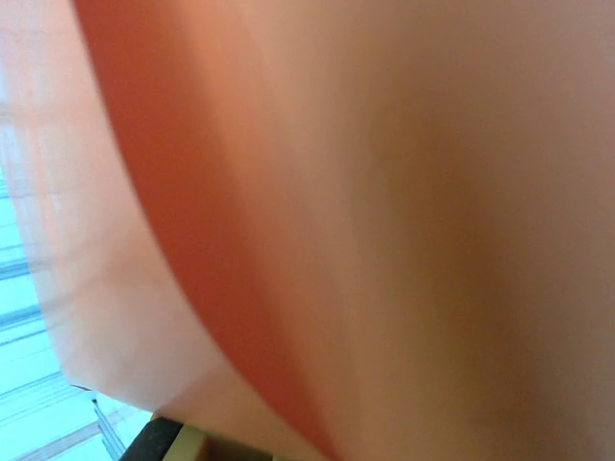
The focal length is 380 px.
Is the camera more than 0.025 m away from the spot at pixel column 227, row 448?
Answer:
Yes
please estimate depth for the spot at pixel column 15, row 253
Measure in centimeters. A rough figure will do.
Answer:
Roughly 55 cm from the viewpoint.
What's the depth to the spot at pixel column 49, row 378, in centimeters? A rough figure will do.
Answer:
It's 60 cm away.
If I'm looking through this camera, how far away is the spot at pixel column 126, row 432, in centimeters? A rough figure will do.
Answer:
48 cm.
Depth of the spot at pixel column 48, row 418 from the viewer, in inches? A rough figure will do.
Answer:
Maybe 24 in.
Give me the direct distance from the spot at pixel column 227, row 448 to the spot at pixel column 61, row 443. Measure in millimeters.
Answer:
Looks like 752 mm.
